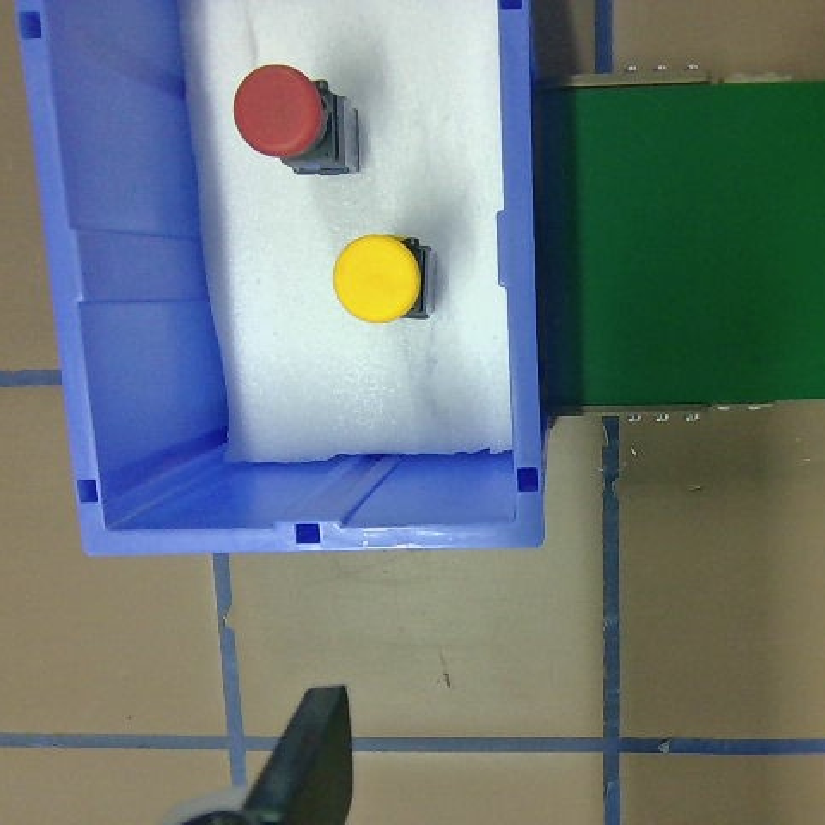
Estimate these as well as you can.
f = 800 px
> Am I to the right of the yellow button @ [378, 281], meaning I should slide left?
Yes
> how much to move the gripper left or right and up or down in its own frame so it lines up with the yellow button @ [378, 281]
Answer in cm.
7.9 centimeters to the left; 9.4 centimeters up
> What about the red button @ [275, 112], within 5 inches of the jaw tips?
No
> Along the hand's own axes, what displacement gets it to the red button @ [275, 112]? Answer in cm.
12.1 centimeters to the left; 16.6 centimeters up; 19.9 centimeters forward
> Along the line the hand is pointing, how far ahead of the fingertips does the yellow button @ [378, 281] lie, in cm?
About 20.2 centimeters
